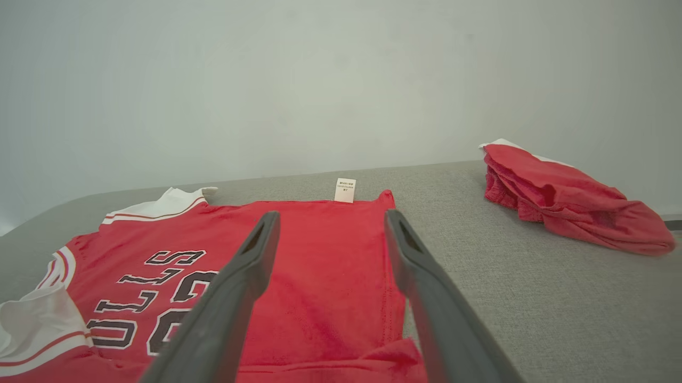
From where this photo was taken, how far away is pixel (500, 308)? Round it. 0.21 m
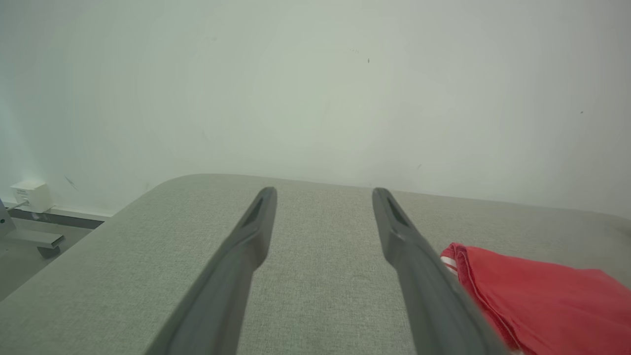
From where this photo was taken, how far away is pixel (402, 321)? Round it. 0.23 m
